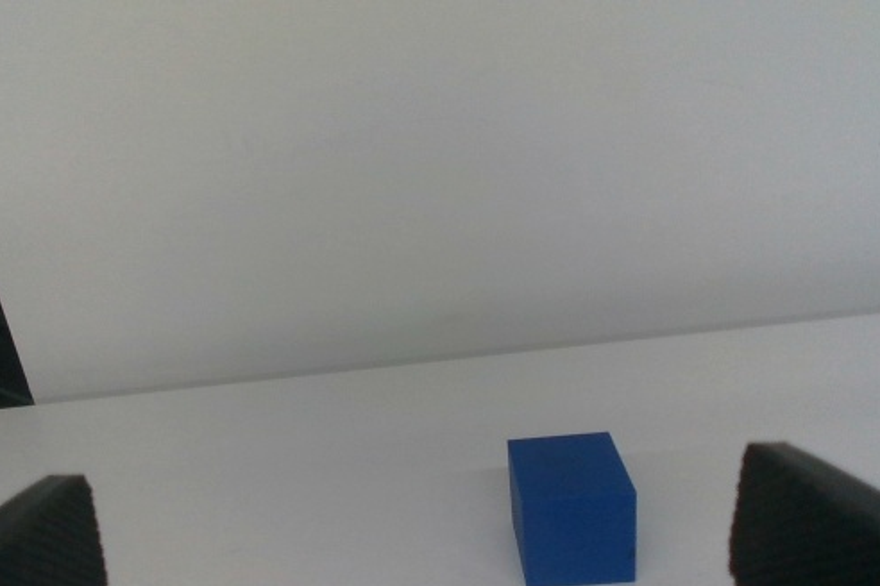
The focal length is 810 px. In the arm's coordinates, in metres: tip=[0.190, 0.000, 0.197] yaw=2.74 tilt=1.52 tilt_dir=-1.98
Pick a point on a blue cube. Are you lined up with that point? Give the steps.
Blue cube: at (573, 511)
Where the gripper would land if lowered straight down: below the image
Offset right in the image ≈ 0.067 m
Offset up in the image ≈ 0.189 m
Image right, in the arm's axes = (cos(yaw), sin(yaw)) = (cos(2.74), sin(2.74)) = (-0.920, 0.391)
Image up, in the arm's axes = (-sin(yaw), cos(yaw)) = (-0.391, -0.920)
Move = offset right × image right + offset up × image up = 0.067 × (-0.920, 0.391) + 0.189 × (-0.391, -0.920) = (-0.136, -0.148) m
Target = tip + move = (0.190, 0.000) + (-0.136, -0.148) = (0.054, -0.148) m
Distance to move = √((-0.136)² + (-0.148)²) = 0.201 m
Lined up (within 0.02 m)? 0.201 ≥ 0.02, so no
